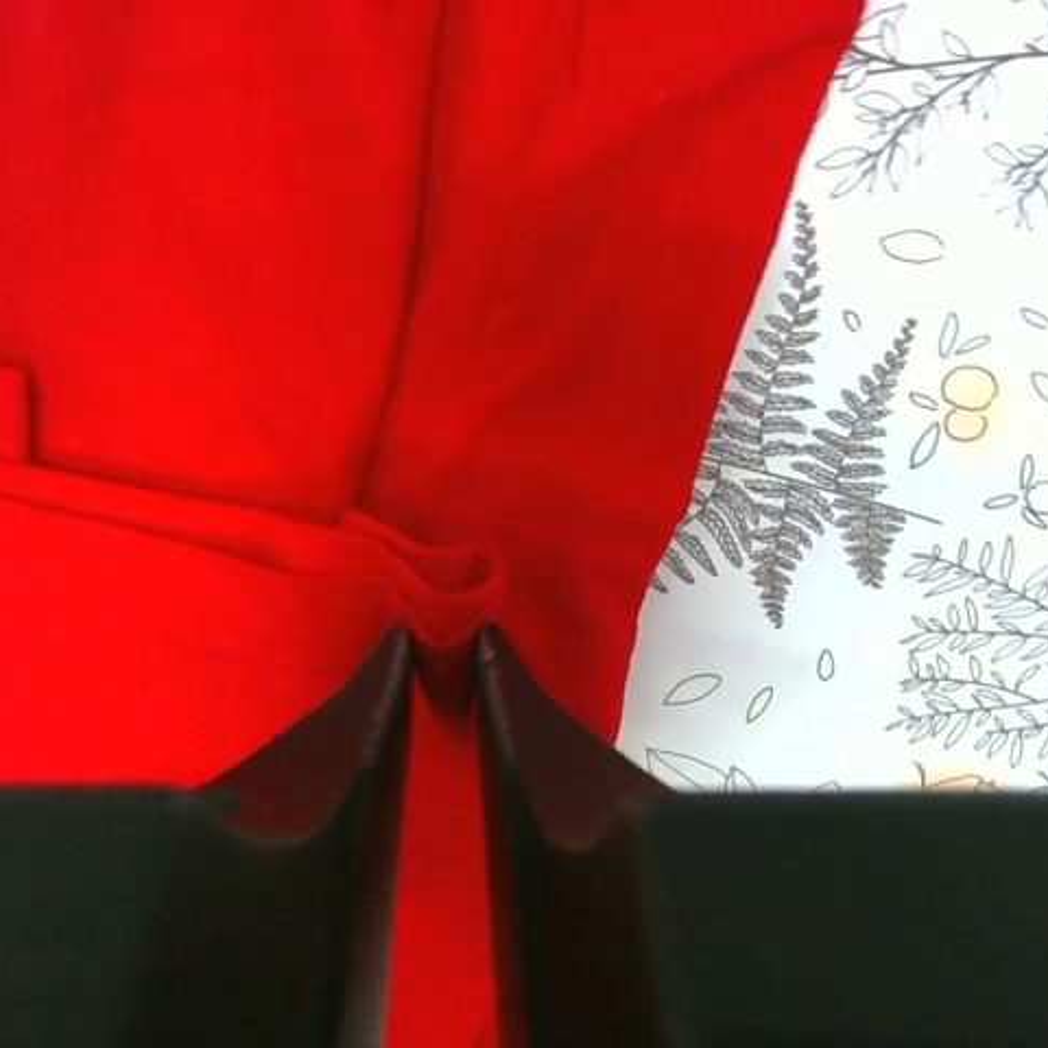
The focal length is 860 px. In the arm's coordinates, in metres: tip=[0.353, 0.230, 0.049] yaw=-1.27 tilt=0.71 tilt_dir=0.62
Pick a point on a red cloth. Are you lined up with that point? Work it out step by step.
Red cloth: pixel (215, 339)
Where the gripper would land if lowered vertically: (464, 618)
Offset right in the picture ≈ -0.052 m
Offset up in the picture ≈ 0.052 m
Picture right, in the arm's axes = (cos(yaw), sin(yaw)) = (cos(-1.27), sin(-1.27)) = (0.296, -0.955)
Picture up, in the arm's axes = (-sin(yaw), cos(yaw)) = (0.955, 0.296)
Move = offset right × picture right + offset up × picture up = -0.052 × (0.296, -0.955) + 0.052 × (0.955, 0.296) = (0.034, 0.065) m
Target = tip + move = (0.353, 0.230) + (0.034, 0.065) = (0.387, 0.295) m
Distance to move = √(0.034² + 0.065²) = 0.073 m
Lined up (within 0.02 m)? 0.073 ≥ 0.02, so no
